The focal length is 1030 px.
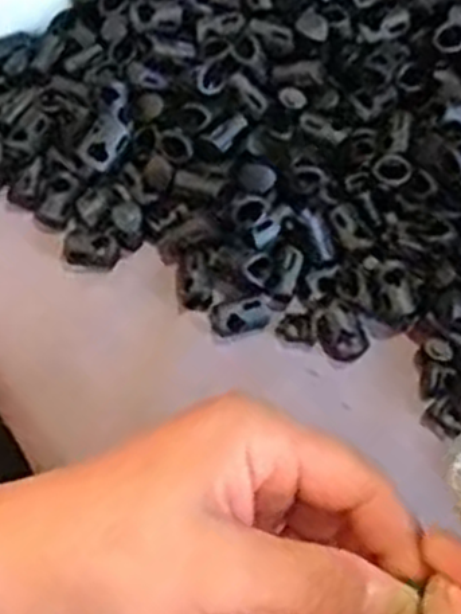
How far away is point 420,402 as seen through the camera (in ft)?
1.210

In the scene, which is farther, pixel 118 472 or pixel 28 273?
pixel 28 273

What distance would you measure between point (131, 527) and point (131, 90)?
17.9cm

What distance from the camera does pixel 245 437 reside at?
288 millimetres

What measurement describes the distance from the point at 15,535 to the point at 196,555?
0.049 metres

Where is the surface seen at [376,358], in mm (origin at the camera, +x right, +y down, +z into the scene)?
(54, 19, 376)

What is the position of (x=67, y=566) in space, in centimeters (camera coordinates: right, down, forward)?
(-4.3, 6.8, 26.7)

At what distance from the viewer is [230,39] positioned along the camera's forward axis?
1.265 feet

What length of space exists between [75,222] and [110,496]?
137 millimetres

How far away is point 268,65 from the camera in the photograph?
1.253 feet

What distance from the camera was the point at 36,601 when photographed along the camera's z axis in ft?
0.887

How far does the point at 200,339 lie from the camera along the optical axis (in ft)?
1.226

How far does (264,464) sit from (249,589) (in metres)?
0.036

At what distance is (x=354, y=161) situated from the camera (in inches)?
15.10

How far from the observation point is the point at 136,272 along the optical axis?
384mm

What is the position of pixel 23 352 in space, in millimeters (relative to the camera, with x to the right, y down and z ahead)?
(-78, 17, 384)

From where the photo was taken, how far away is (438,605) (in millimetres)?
278

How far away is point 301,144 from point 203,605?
0.185 metres

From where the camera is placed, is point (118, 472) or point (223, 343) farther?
point (223, 343)

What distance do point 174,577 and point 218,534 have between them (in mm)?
16
